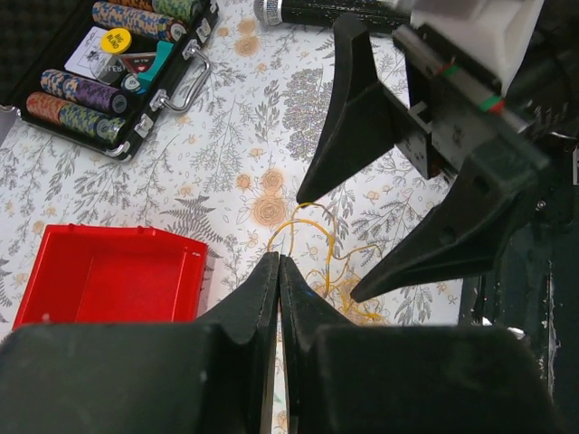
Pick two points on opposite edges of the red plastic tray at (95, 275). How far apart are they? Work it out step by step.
Actual span ≈ 18.5 cm
Edges: (31, 277), (202, 277)
Span in pixels = 202 − 31 = 171 px
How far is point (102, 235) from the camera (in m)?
0.393
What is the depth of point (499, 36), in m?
0.121
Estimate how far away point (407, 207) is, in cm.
42.3
